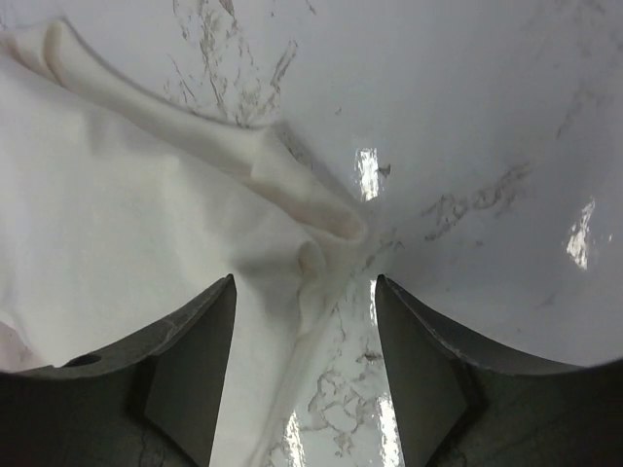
Find the depth of pixel <355, 449>. Answer: Approximately 0.185 meters.
Seen from the camera, which is farther off, pixel <112, 21> or pixel <615, 329>? Answer: Pixel <112, 21> is farther.
Pixel <51, 81> — depth? Answer: The camera is 0.222 meters from pixel <51, 81>.
